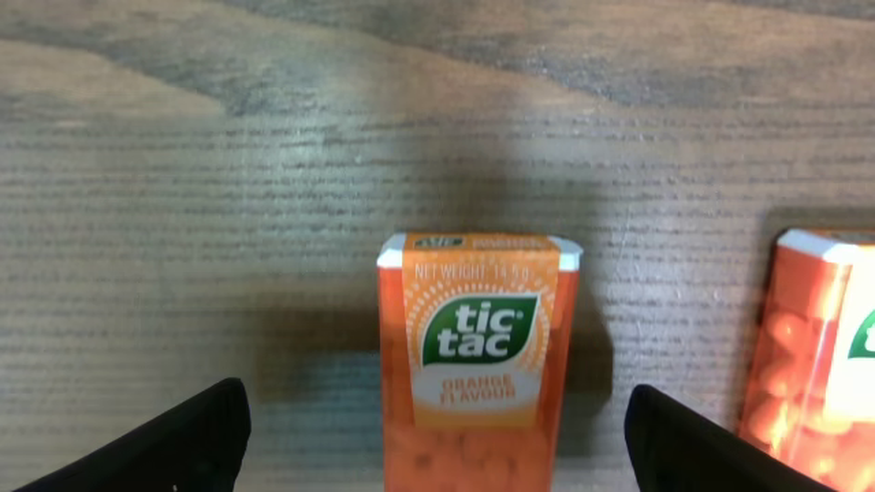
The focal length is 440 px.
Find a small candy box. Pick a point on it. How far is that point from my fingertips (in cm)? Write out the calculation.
Where the fingertips would meet: pixel (429, 411), depth ~ 9.6 cm
Small candy box: pixel (479, 289), depth ~ 8.4 cm
Ahead = object depth - fingertip depth = 8.4 - 9.6 = -1.2 cm
Right of the fingertips ~ 0.9 cm
Down from the fingertips ~ -2.8 cm
Total distance = sqrt(ahead**2 + right**2 + down**2) = sqrt((-1.2)**2 + 0.9**2 + (-2.8)**2) = 3.2 cm
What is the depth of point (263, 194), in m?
0.09
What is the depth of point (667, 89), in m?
0.09
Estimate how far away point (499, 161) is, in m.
0.09
